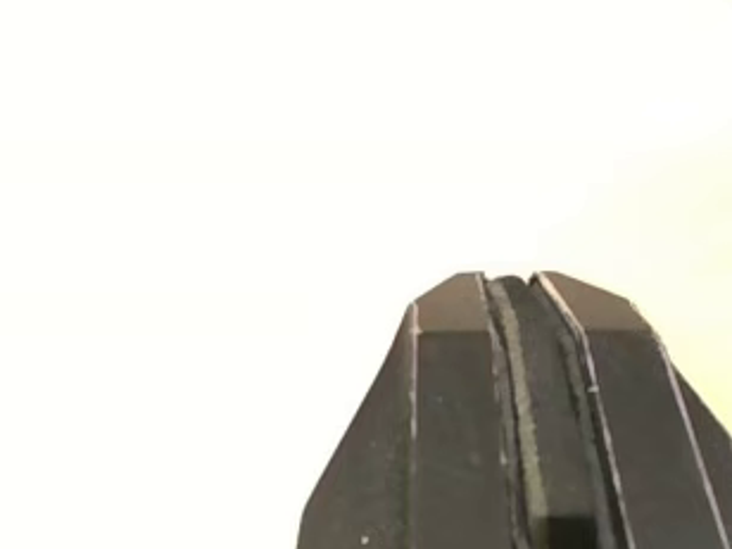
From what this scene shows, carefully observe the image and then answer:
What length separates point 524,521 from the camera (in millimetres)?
59

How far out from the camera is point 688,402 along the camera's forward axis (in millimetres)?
66

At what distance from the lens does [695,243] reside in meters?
0.11

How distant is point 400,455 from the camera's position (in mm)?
64

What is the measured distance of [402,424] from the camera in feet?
0.22

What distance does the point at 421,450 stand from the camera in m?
0.06

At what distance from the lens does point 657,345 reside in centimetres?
7.0

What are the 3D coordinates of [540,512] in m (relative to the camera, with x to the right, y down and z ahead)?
(0.011, 0.015, 0.058)

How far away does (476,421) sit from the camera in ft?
0.21

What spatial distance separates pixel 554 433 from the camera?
6.4cm
